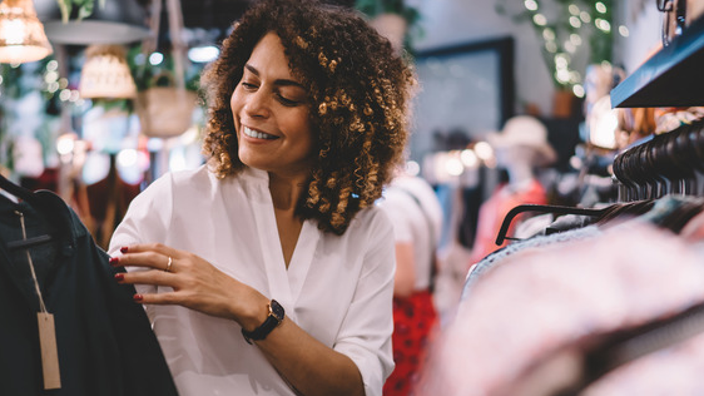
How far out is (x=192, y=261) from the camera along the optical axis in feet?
4.53

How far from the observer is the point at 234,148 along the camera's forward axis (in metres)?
1.76

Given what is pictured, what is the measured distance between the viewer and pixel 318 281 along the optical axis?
64.7 inches

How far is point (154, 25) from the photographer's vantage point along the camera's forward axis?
426 cm

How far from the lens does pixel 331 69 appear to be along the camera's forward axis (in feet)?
5.50

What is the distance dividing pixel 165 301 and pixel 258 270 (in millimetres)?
320

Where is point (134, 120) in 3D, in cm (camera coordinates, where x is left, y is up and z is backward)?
(168, 59, -591)

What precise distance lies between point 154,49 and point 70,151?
100 cm

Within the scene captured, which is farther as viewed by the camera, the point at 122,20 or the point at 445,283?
the point at 445,283

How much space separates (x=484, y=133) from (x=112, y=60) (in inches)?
181

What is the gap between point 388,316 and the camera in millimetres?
1716

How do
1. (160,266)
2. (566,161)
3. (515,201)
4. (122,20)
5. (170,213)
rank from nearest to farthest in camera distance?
(160,266)
(170,213)
(122,20)
(515,201)
(566,161)

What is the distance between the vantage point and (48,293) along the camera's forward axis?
133 cm

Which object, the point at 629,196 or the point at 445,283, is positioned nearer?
the point at 629,196

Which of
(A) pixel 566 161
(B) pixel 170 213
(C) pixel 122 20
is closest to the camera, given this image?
(B) pixel 170 213

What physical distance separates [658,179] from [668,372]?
95 cm

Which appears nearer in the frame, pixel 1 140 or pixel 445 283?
pixel 1 140

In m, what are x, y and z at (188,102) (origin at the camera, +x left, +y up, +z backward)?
(0.91, 0.53, -4.25)

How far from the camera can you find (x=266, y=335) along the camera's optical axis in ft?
4.75

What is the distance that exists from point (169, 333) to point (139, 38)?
2572 millimetres

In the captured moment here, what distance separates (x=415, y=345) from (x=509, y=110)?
4618 mm

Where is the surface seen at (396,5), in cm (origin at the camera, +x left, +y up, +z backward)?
(-41, 177, -708)

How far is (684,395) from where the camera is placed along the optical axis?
630 mm
